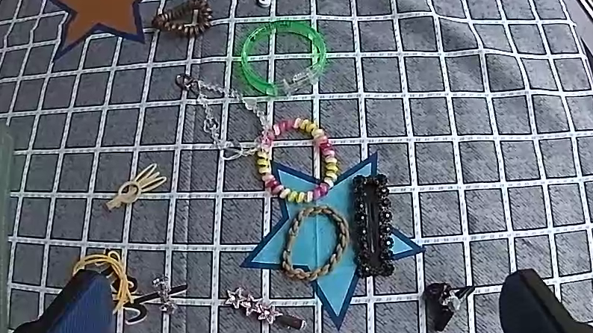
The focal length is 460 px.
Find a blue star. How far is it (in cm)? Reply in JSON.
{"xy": [314, 246], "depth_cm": 35.4}
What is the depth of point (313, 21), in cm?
43.7
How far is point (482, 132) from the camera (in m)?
0.387
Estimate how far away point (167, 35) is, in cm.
44.0
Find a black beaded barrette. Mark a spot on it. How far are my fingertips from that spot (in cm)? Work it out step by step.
Where the fingertips would meet: at (308, 269), depth ~ 12.9 cm
Black beaded barrette: at (372, 195), depth ~ 36.4 cm
Ahead = object depth - fingertip depth = 36.4 - 12.9 = 23.5 cm
Right of the fingertips ~ 5.3 cm
Down from the fingertips ~ 0.6 cm
Distance = sqrt(ahead**2 + right**2 + down**2) = sqrt(23.5**2 + 5.3**2 + 0.6**2) = 24.1 cm
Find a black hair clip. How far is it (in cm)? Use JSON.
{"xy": [442, 299], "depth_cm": 32.0}
